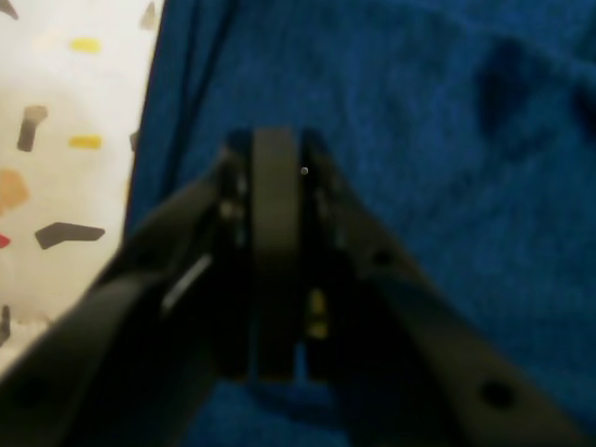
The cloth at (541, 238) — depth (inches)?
About 7.4 inches
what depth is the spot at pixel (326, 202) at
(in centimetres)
About 9.8 centimetres
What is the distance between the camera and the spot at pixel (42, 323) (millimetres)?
About 175 millimetres
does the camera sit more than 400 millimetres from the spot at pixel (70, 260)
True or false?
False
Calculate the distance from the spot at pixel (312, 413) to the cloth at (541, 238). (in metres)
About 0.088 metres
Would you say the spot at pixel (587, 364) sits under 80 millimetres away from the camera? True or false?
False
